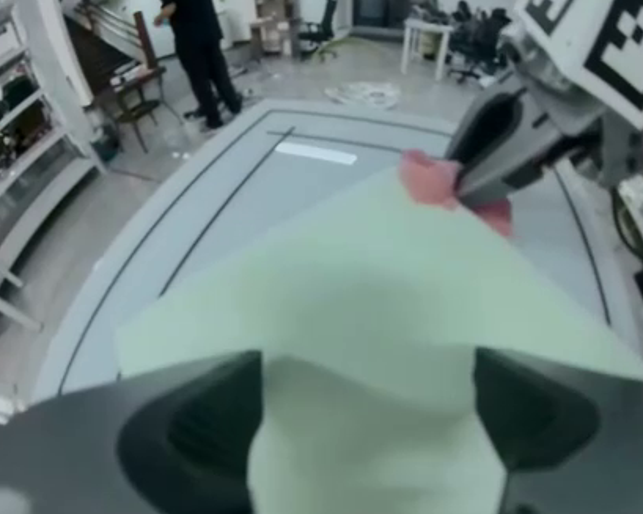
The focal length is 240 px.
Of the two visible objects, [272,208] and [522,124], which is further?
[272,208]

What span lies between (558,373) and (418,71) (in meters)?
4.03

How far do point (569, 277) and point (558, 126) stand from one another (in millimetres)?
182

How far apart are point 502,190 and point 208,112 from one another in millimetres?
2398

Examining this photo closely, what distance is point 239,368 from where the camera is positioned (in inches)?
3.07

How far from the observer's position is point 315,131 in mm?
332

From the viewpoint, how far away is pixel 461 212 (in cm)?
15.2

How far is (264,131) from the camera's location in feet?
1.14

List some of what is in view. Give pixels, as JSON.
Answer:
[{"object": "board", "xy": [385, 291]}]

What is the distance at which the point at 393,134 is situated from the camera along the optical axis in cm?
31.2

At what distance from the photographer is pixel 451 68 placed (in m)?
2.53

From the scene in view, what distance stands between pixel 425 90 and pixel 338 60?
5.551 feet

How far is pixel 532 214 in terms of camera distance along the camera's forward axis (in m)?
0.21

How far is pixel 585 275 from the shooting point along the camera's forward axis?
15.8cm

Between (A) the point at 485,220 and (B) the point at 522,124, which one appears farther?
(A) the point at 485,220

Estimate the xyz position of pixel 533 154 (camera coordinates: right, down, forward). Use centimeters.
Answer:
(11.9, -5.8, 9.4)

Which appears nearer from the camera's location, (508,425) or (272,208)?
(508,425)

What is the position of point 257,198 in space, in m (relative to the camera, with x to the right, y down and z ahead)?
(-0.072, -0.063, 0.260)
